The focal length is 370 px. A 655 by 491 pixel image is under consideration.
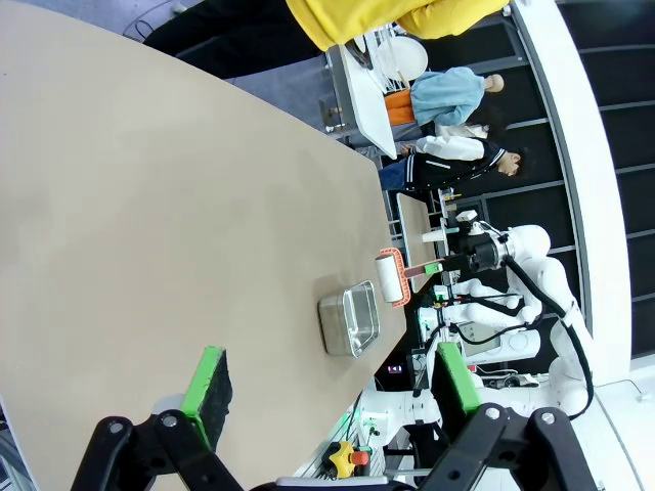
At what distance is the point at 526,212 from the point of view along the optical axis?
4115 millimetres

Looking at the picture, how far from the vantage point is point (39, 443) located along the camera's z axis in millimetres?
189

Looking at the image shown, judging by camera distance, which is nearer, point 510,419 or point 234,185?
point 510,419

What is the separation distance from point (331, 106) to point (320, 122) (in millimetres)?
469

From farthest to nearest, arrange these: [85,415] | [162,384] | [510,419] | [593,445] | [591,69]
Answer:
[591,69] → [593,445] → [162,384] → [85,415] → [510,419]

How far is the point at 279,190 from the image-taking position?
60.4 cm

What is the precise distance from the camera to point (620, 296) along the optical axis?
3.355m

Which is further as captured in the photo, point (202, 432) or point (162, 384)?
point (162, 384)

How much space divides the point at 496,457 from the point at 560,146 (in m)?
4.678

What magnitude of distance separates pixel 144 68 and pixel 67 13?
1.272m

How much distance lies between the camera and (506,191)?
164.87 inches

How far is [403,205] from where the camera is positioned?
7.299 feet

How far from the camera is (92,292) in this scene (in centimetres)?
27.1

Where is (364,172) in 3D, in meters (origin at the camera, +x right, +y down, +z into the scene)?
(0.115, -0.238, 1.103)

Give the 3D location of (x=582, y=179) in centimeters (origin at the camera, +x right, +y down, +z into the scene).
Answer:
(291.2, -81.6, 347.8)

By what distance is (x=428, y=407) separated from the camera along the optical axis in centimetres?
102.8

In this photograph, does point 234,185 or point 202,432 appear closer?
point 202,432

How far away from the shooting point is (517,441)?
90 millimetres

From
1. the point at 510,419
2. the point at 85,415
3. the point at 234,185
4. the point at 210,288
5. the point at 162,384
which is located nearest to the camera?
the point at 510,419

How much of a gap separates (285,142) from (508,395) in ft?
2.878

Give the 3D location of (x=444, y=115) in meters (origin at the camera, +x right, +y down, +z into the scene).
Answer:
(1.060, -1.225, 3.082)

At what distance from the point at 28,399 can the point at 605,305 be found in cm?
478.9

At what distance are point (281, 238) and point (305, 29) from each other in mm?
661
